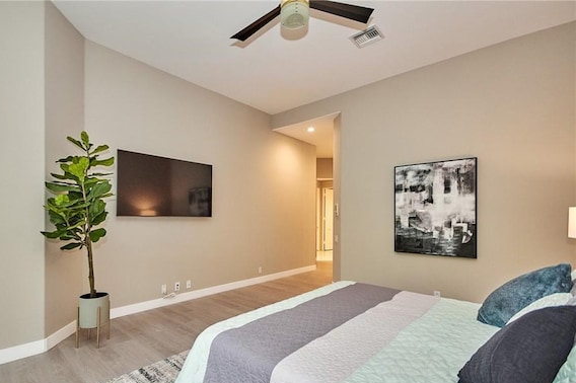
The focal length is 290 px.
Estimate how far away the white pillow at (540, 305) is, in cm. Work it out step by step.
Endpoints: (509, 320), (575, 298)
Actual span ~ 34.2 cm
Span in pixels = sqrt((575 - 509)**2 + (320 - 298)**2) = 70 px
Distance = focal length * actual span / span in pixels = 290 * 34.2 / 70 = 141.7 cm
